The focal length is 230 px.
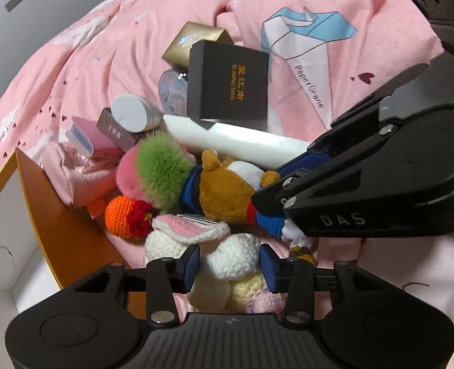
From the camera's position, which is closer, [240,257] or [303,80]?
[240,257]

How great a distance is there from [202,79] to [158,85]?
116 millimetres

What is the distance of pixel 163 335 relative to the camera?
0.049m

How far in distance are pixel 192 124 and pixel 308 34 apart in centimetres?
14.8

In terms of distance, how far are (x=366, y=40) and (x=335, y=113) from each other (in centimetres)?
8.1

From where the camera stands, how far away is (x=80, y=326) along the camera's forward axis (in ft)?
0.144

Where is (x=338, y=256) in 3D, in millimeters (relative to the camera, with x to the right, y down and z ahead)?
(74, 47, 135)

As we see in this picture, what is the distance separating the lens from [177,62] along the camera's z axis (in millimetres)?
229

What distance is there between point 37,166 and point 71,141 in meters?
0.050

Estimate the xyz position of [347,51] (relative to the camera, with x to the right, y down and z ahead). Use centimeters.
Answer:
(11.2, -12.7, 17.0)

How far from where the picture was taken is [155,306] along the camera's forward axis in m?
0.065

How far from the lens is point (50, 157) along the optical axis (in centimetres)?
18.7

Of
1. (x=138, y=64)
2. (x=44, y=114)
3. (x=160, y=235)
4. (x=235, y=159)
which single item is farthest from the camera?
(x=44, y=114)

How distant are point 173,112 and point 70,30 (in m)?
0.680

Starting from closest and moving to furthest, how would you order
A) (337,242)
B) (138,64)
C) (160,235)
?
(337,242) < (160,235) < (138,64)

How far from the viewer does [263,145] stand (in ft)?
0.619

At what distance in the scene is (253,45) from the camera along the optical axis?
0.218m

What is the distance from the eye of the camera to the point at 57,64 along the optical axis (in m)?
0.427

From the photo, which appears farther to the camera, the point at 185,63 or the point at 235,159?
the point at 185,63

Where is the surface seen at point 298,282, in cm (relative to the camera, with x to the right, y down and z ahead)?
(2.8, 3.8, 8.2)

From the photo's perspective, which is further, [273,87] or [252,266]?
[273,87]

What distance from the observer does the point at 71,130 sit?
0.681 feet

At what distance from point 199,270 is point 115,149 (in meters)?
0.152
